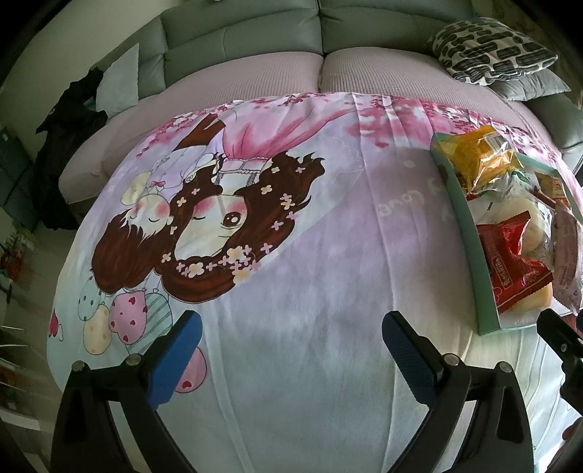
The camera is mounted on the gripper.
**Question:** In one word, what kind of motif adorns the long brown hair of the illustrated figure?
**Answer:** Flowers

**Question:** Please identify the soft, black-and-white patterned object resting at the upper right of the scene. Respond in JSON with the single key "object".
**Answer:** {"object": "cushion"}

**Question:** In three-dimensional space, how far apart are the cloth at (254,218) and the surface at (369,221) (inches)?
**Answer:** approximately 4.2 inches

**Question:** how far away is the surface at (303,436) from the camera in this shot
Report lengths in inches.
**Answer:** approximately 4.5 inches

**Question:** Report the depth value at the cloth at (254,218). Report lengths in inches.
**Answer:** approximately 8.3 inches

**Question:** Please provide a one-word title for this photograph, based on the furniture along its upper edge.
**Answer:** Sofa

